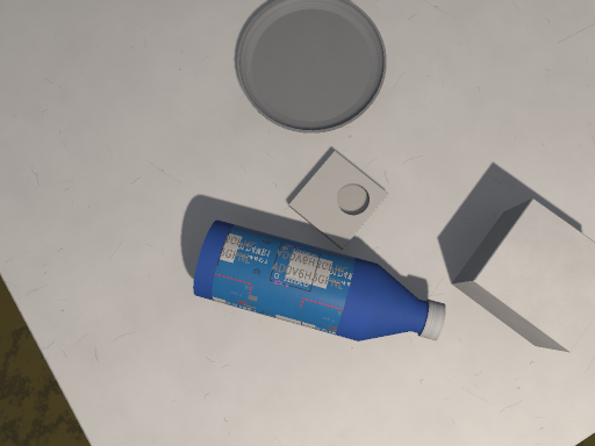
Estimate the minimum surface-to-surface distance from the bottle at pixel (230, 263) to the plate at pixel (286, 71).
10 centimetres

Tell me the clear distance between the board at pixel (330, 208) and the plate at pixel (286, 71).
2 centimetres

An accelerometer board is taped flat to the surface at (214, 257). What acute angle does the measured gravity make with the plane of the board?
89°

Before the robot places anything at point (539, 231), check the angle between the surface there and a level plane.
0°

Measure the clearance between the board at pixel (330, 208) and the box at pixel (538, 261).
9 centimetres

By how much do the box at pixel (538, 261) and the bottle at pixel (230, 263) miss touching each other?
2 centimetres

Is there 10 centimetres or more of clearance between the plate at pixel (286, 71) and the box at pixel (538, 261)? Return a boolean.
True

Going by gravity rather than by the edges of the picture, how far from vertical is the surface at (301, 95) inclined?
90°

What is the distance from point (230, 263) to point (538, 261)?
23 centimetres

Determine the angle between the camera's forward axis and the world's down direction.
9°

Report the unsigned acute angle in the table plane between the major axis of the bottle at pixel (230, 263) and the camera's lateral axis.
15°

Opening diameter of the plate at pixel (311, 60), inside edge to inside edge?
13 centimetres

